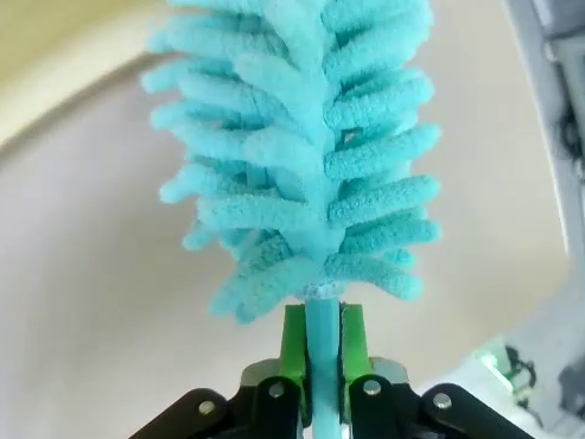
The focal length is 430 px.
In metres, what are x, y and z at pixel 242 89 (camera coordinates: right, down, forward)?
(-0.012, -0.032, 0.102)

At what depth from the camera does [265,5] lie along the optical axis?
0.299 ft

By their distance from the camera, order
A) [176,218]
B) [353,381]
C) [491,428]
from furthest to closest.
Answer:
[176,218]
[353,381]
[491,428]

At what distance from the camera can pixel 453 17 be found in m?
0.329

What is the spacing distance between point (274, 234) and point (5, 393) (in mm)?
363

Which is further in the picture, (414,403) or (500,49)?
(500,49)

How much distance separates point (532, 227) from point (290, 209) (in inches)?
16.07

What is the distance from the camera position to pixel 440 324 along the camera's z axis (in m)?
0.409

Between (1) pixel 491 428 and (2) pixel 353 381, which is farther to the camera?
(2) pixel 353 381

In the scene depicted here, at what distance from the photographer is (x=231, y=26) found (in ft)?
0.330

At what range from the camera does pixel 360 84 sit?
4.17 inches

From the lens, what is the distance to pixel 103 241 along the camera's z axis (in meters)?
0.321

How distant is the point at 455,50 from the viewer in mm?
336

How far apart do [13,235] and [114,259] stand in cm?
8.8

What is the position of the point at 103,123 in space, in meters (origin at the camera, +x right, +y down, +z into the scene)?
(-0.144, -0.073, 0.302)

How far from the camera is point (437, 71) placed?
1.102 feet

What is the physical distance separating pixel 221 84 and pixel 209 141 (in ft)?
0.049

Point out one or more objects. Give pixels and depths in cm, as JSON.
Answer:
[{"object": "fluffy teal chenille duster", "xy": [291, 110], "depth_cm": 10.0}]
